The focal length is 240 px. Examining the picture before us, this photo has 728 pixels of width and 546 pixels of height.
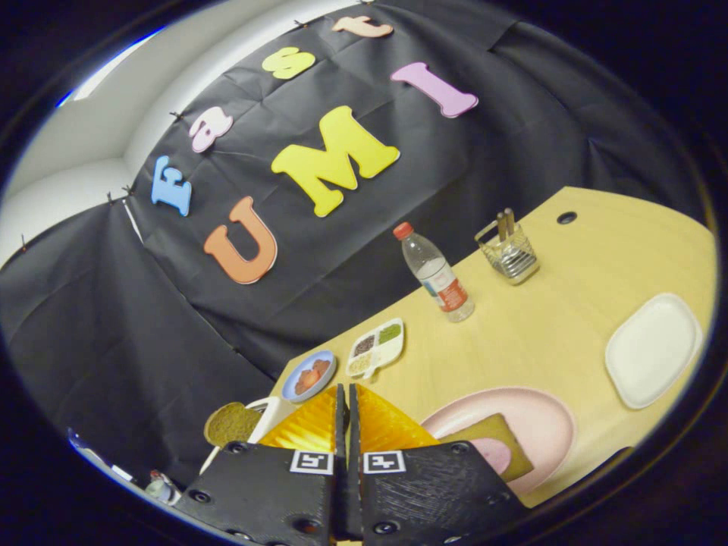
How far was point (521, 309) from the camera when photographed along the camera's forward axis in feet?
1.164

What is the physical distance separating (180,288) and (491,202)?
4.329 ft

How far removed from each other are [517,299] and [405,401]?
288 mm

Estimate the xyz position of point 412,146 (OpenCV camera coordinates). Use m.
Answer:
(0.162, -0.472, 0.685)

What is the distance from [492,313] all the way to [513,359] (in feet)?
0.447

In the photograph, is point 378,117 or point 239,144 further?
point 239,144

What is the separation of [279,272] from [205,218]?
450 mm

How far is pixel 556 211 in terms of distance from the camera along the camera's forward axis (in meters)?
0.474

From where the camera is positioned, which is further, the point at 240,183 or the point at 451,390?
the point at 240,183

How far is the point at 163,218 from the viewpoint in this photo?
2.794 ft

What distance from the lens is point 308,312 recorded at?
0.915 m

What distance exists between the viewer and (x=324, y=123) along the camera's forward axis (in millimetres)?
690

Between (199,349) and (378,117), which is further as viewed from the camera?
(199,349)

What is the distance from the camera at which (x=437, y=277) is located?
42.0 cm

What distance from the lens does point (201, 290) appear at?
2.916 feet

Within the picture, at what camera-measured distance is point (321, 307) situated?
904 mm

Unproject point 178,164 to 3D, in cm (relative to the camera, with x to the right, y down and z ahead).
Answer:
(-86.5, -59.1, 77.7)
